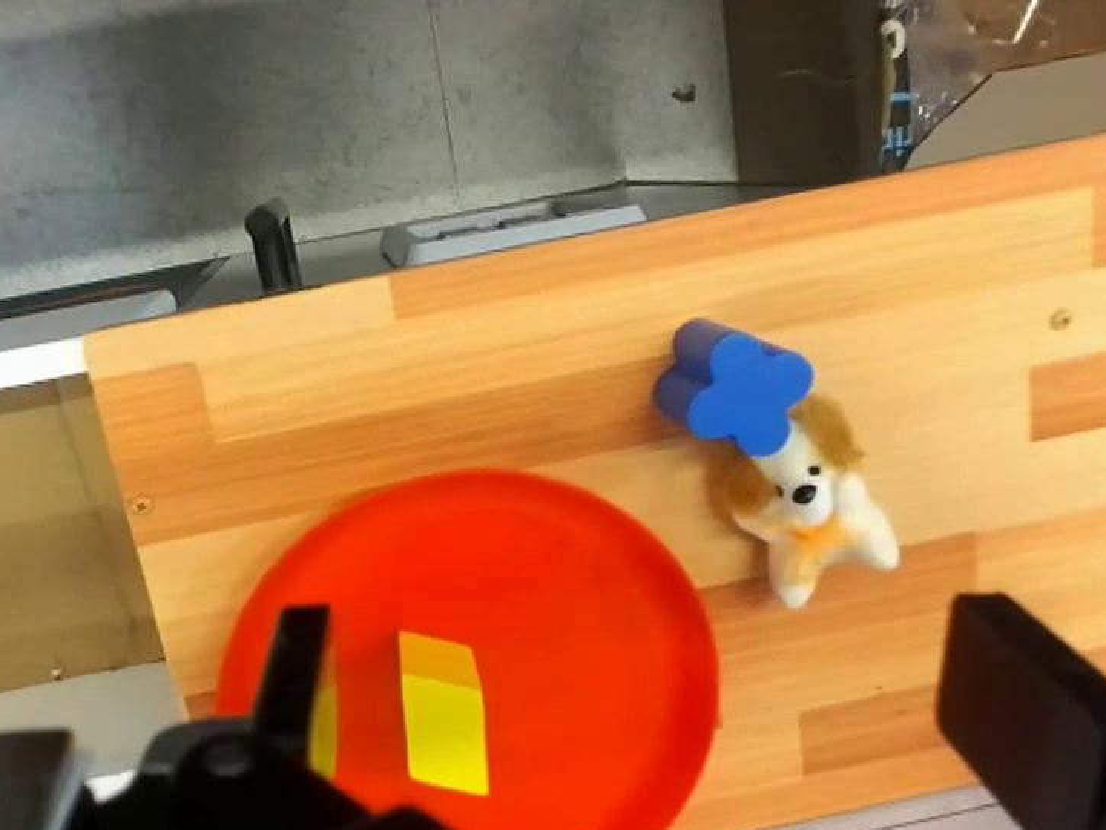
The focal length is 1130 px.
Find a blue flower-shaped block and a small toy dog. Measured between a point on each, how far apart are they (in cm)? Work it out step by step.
Blue flower-shaped block: at (744, 393), depth ≈ 36.0 cm
Small toy dog: at (821, 517), depth ≈ 37.1 cm
Gap in the image plane ≈ 4.9 cm
Depth gap = 37.1 − 36.0 = 1.1 cm
Straight-line distance = √(gap in the image plane² + depth gap²) = √(4.9² + 1.1²) = 5.0 cm
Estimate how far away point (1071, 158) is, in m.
0.398
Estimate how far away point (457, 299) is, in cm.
38.7
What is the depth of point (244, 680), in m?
0.411
